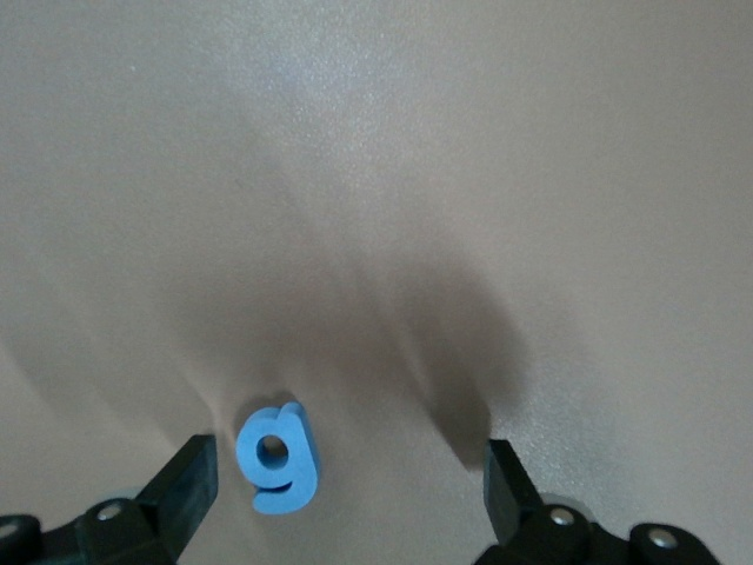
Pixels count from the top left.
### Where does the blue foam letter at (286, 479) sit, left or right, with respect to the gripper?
left

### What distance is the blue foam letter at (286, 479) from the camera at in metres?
0.146 meters

